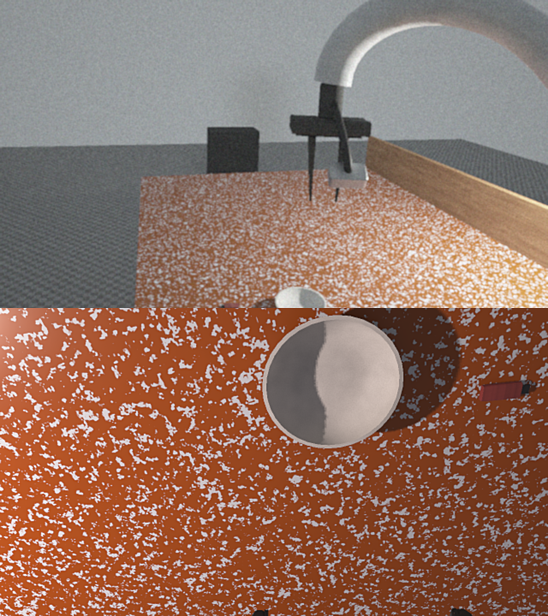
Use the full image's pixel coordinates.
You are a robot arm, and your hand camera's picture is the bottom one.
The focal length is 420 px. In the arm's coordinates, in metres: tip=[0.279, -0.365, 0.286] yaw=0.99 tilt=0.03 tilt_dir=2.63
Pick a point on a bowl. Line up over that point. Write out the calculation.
Bowl: pixel (332, 381)
Spot straight below the gripper: (302, 333)
Offset right in the picture ≈ 0.025 m
Offset up in the picture ≈ -0.042 m
Picture right, in the arm's axes = (cos(yaw), sin(yaw)) = (cos(0.99), sin(0.99)) = (0.549, 0.836)
Picture up, in the arm's axes = (-sin(yaw), cos(yaw)) = (-0.836, 0.549)
Move = offset right × picture right + offset up × picture up = 0.025 × (0.549, 0.836) + (-0.042) × (-0.836, 0.549) = (0.049, -0.002) m
New position = tip + move = (0.279, -0.365) + (0.049, -0.002) = (0.328, -0.367) m
Length of the move = √(0.049² + (-0.002)²) = 0.049 m
Lined up before the move (within 0.02 m)? 0.049 ≥ 0.02, so no
